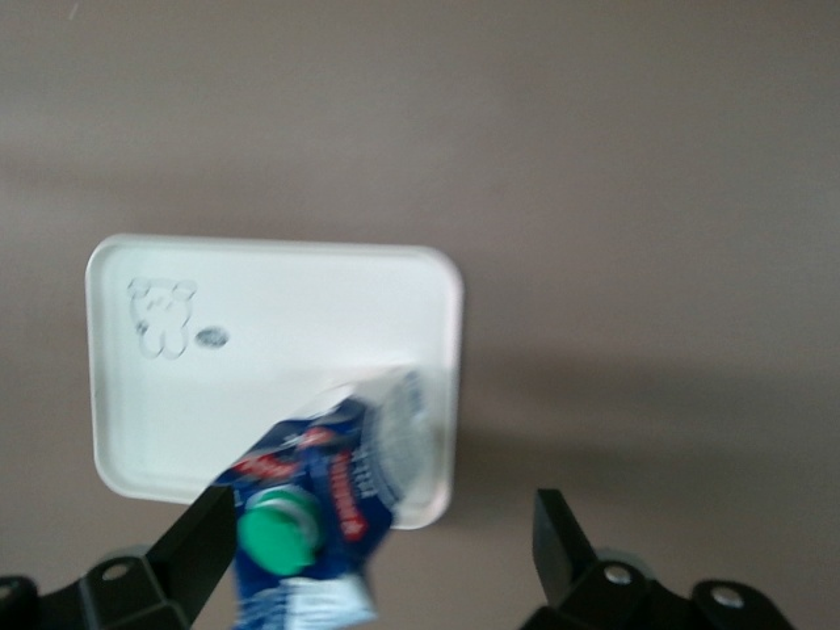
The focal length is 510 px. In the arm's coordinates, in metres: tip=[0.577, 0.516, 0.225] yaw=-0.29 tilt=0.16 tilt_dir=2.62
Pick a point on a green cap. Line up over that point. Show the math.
Green cap: pixel (278, 536)
Spot straight below the gripper: (453, 373)
Error right in the picture ≈ -0.051 m
Error up in the picture ≈ -0.029 m
Picture right, in the arm's axes = (cos(yaw), sin(yaw)) = (cos(-0.29), sin(-0.29)) = (0.958, -0.286)
Picture up, in the arm's axes = (-sin(yaw), cos(yaw)) = (0.286, 0.958)
Move = error right × picture right + error up × picture up = -0.051 × (0.958, -0.286) + (-0.029) × (0.286, 0.958) = (-0.057, -0.013) m
New position = tip + move = (0.577, 0.516) + (-0.057, -0.013) = (0.520, 0.503) m
Distance to move = √((-0.057)² + (-0.013)²) = 0.058 m
Already lined up (within 0.02 m)? 0.058 ≥ 0.02, so no
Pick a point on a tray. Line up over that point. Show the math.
Tray: pixel (261, 355)
Spot straight below the gripper: (453, 373)
Error right in the picture ≈ -0.154 m
Error up in the picture ≈ 0.012 m
Picture right, in the arm's axes = (cos(yaw), sin(yaw)) = (cos(-0.29), sin(-0.29)) = (0.958, -0.286)
Picture up, in the arm's axes = (-sin(yaw), cos(yaw)) = (0.286, 0.958)
Move = error right × picture right + error up × picture up = -0.154 × (0.958, -0.286) + 0.012 × (0.286, 0.958) = (-0.144, 0.056) m
New position = tip + move = (0.577, 0.516) + (-0.144, 0.056) = (0.433, 0.572) m
Distance to move = √((-0.144)² + 0.056²) = 0.155 m
Already lined up (within 0.02 m)? 0.155 ≥ 0.02, so no
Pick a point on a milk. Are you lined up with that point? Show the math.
Milk: pixel (327, 492)
Spot straight below the gripper: (453, 373)
Error right in the picture ≈ -0.038 m
Error up in the picture ≈ -0.017 m
Picture right, in the arm's axes = (cos(yaw), sin(yaw)) = (cos(-0.29), sin(-0.29)) = (0.958, -0.286)
Picture up, in the arm's axes = (-sin(yaw), cos(yaw)) = (0.286, 0.958)
Move = error right × picture right + error up × picture up = -0.038 × (0.958, -0.286) + (-0.017) × (0.286, 0.958) = (-0.041, -0.005) m
New position = tip + move = (0.577, 0.516) + (-0.041, -0.005) = (0.536, 0.511) m
Distance to move = √((-0.041)² + (-0.005)²) = 0.041 m
Lined up (within 0.02 m)? 0.041 ≥ 0.02, so no
